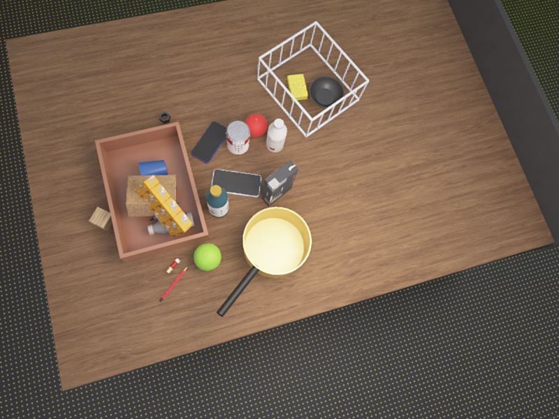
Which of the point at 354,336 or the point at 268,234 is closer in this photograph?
the point at 268,234

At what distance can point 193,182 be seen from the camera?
52.60 inches

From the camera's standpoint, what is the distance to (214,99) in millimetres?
1498

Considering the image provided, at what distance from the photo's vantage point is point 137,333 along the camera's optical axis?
1.280 metres

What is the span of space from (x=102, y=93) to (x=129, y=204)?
46.0cm

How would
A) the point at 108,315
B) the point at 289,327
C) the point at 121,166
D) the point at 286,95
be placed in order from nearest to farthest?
the point at 108,315 < the point at 121,166 < the point at 286,95 < the point at 289,327

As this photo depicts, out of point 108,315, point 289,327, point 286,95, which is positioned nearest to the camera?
point 108,315

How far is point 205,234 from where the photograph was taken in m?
1.298

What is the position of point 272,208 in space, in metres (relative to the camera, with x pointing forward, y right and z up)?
(1.296, -0.020, 0.003)

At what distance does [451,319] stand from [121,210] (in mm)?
1561

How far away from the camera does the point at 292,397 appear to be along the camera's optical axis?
6.232 ft

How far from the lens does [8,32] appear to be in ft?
7.320

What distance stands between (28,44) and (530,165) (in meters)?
1.767

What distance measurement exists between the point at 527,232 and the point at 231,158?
102.9 centimetres

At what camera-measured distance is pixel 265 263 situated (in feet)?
4.471

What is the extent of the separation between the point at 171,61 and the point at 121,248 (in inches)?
27.07

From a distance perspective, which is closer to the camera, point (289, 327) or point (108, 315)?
point (108, 315)

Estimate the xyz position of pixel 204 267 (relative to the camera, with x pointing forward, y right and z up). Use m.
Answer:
(1.289, -0.222, -0.170)

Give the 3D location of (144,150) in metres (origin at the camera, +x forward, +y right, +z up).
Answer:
(1.424, -0.440, 0.193)

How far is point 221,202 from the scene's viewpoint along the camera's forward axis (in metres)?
1.257

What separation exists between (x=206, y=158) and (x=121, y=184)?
0.919 feet

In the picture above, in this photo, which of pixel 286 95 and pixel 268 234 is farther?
pixel 286 95

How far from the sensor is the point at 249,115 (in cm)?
143.9
